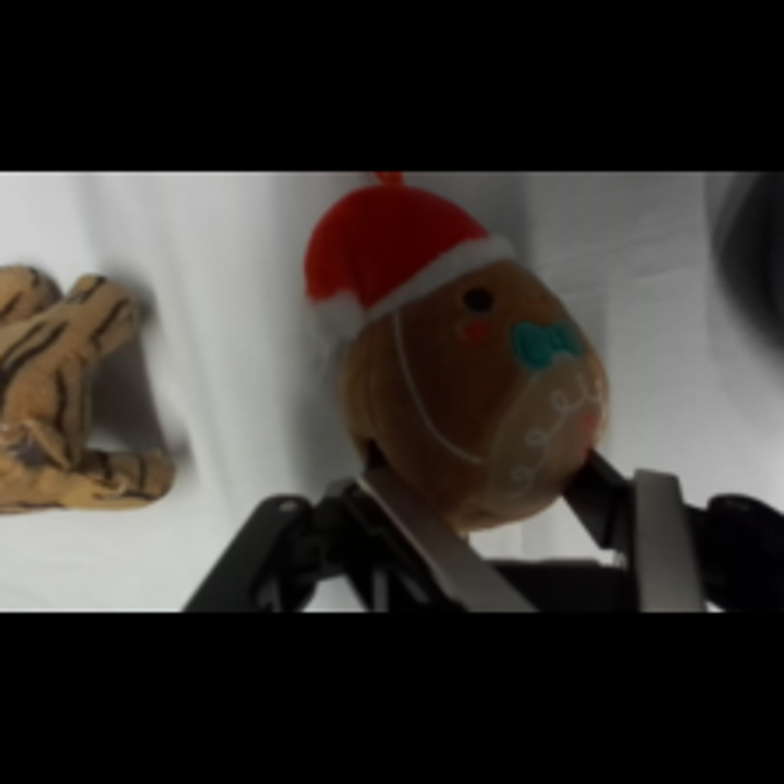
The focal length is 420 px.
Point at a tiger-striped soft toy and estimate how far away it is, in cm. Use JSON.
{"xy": [50, 348], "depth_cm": 13.9}
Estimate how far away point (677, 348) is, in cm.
19.8
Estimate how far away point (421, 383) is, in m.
0.12
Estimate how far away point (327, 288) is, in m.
0.13
